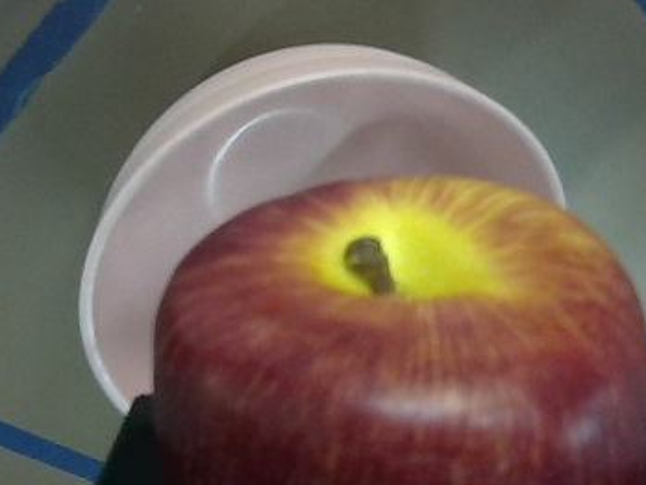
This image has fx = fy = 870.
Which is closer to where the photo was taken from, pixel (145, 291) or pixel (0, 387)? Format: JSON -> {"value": "pixel (145, 291)"}
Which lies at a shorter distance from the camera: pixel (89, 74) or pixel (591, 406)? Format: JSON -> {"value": "pixel (591, 406)"}
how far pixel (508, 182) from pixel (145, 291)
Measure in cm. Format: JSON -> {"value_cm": 9.5}
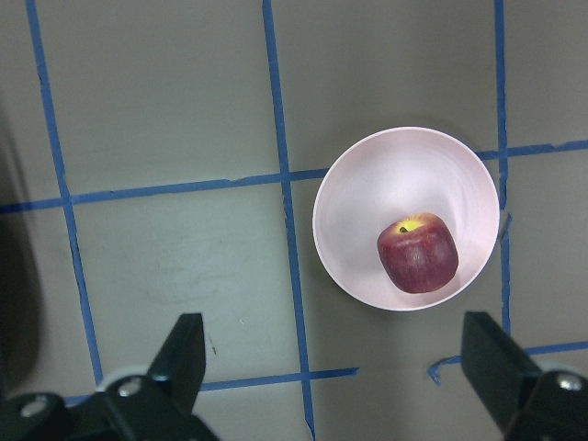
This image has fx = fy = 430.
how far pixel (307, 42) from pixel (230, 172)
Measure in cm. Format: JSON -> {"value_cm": 15.7}
